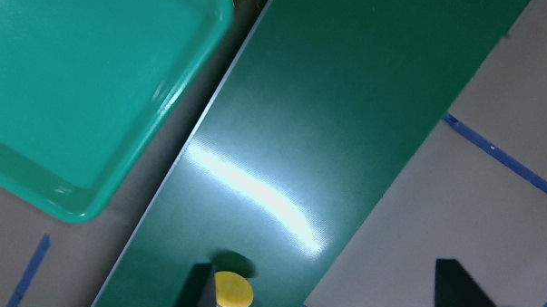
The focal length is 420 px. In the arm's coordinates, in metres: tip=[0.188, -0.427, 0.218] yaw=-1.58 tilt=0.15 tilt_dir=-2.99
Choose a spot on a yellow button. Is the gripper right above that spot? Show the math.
Yellow button: at (234, 294)
Going straight down, the gripper lands at: (303, 149)
Error right in the image ≈ -0.055 m
Error up in the image ≈ -0.113 m
Image right, in the arm's axes = (cos(yaw), sin(yaw)) = (cos(-1.58), sin(-1.58)) = (-0.009, -1.000)
Image up, in the arm's axes = (-sin(yaw), cos(yaw)) = (1.000, -0.009)
Move = error right * image right + error up * image up = -0.055 * (-0.009, -1.000) + (-0.113) * (1.000, -0.009) = (-0.113, 0.056) m
Target = tip + move = (0.188, -0.427) + (-0.113, 0.056) = (0.075, -0.371) m
Length of the move = sqrt((-0.113)^2 + 0.056^2) = 0.126 m
Lined up (within 0.02 m)? 0.126 >= 0.02, so no
